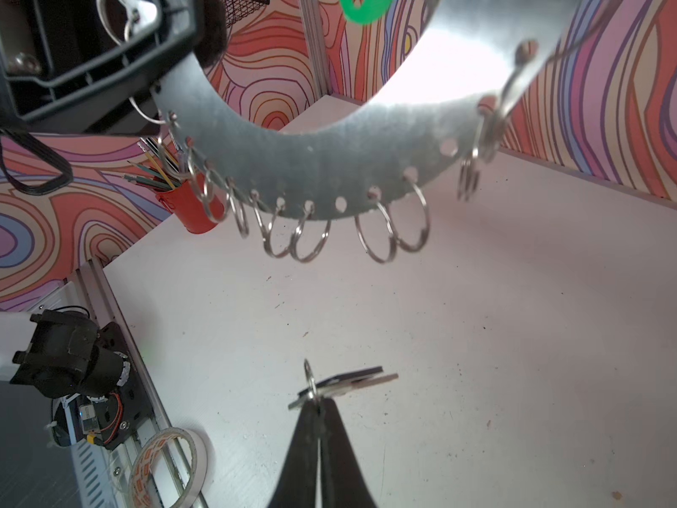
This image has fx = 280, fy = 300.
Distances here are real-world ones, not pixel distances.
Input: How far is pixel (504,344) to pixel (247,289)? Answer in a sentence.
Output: Taking depth into account, pixel (504,344) and pixel (247,289) are 392 millimeters apart.
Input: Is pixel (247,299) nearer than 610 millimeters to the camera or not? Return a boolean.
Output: True
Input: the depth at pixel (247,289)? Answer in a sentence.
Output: From the lens, pixel (247,289) is about 489 millimeters away.
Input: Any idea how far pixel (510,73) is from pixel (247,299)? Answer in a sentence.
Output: The Euclidean distance from pixel (510,73) to pixel (247,299) measures 468 millimeters.
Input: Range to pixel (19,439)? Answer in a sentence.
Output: In this image, the depth of pixel (19,439) is roughly 393 millimeters.
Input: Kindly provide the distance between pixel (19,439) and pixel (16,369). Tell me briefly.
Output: Straight-line distance, pixel (19,439) to pixel (16,369): 213 millimeters.
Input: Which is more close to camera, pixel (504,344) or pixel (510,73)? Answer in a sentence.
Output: Of pixel (504,344) and pixel (510,73), nearest the camera position is pixel (510,73).
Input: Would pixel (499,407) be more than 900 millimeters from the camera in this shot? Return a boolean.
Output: False
